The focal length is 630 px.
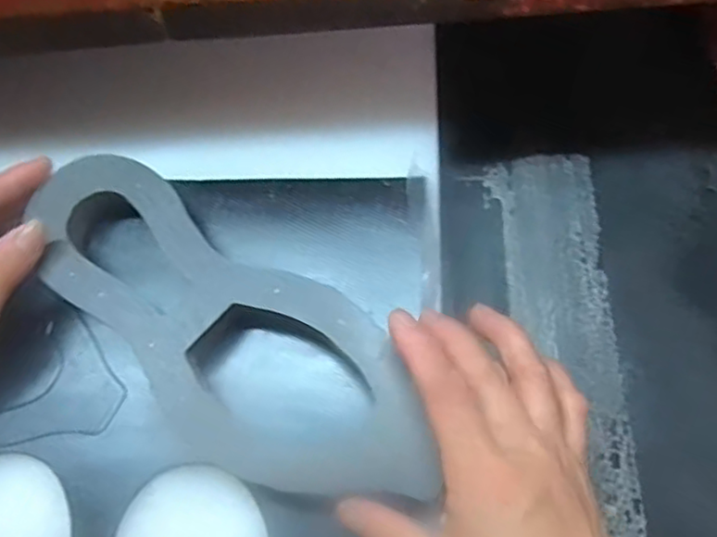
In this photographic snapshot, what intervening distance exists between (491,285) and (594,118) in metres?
0.13

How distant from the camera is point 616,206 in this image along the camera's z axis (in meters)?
0.37

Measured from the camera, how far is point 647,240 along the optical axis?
36.4 cm

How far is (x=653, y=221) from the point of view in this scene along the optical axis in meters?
0.37

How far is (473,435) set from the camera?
0.23 m

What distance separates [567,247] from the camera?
0.37 m

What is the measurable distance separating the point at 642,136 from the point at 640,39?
0.07 metres

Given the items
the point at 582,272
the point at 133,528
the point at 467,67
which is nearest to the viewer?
the point at 133,528

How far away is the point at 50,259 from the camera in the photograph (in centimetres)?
31.8

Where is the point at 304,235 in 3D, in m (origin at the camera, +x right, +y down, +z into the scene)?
(-0.029, -0.018, 0.339)

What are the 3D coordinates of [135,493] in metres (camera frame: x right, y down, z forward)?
(-0.104, 0.104, 0.293)

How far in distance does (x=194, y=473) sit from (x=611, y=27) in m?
0.37

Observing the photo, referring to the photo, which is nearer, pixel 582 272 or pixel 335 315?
pixel 335 315

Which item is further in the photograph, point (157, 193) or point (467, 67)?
point (467, 67)

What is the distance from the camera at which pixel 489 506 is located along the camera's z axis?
0.23m

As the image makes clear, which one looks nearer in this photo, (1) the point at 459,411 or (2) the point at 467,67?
(1) the point at 459,411

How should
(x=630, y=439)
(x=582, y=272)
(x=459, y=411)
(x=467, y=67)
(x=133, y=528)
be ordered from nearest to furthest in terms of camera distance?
(x=459, y=411)
(x=133, y=528)
(x=630, y=439)
(x=582, y=272)
(x=467, y=67)

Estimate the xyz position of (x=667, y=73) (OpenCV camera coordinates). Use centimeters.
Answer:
(19.8, -12.5, 40.4)

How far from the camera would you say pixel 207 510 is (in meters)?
0.29

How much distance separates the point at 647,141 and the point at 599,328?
0.13 metres

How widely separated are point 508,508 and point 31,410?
0.771ft

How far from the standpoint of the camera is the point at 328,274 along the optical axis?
1.066ft

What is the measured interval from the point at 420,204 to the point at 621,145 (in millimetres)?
146
